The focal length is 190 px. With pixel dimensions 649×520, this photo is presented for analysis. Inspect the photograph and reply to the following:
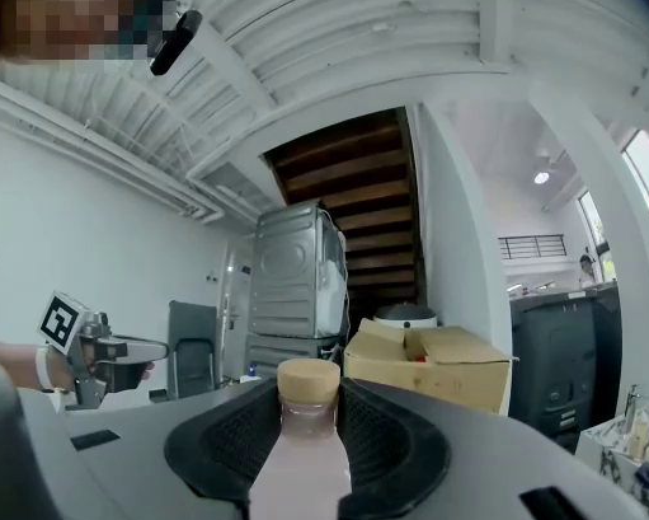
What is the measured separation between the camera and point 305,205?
1.212 metres

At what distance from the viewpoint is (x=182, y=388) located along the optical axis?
4.762ft

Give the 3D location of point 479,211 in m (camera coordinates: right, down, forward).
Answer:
(0.727, -0.242, 0.768)

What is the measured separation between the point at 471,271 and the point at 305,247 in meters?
0.907

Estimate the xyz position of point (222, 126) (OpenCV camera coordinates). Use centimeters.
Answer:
(-90.6, -124.5, 146.9)

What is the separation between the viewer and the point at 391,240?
2057 mm

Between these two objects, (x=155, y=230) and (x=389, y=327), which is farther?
(x=155, y=230)

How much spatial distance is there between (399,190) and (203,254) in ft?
8.146

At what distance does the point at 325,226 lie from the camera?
123.8cm

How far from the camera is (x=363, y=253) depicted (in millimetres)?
2340

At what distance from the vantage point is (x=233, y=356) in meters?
2.364

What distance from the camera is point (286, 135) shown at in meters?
1.416

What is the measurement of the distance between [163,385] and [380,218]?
2.924 m

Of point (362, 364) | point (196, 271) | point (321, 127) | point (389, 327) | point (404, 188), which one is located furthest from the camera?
point (196, 271)

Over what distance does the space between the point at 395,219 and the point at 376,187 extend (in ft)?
1.197

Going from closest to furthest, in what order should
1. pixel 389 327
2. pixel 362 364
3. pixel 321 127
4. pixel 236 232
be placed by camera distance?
1. pixel 362 364
2. pixel 389 327
3. pixel 321 127
4. pixel 236 232

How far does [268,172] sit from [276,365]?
1701 millimetres

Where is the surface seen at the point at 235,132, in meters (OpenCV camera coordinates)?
(-0.806, -1.202, 1.543)

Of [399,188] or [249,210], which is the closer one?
[399,188]

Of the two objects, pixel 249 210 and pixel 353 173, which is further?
pixel 249 210

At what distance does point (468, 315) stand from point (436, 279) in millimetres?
930

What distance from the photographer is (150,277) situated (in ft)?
5.395

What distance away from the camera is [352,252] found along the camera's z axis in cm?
233.6
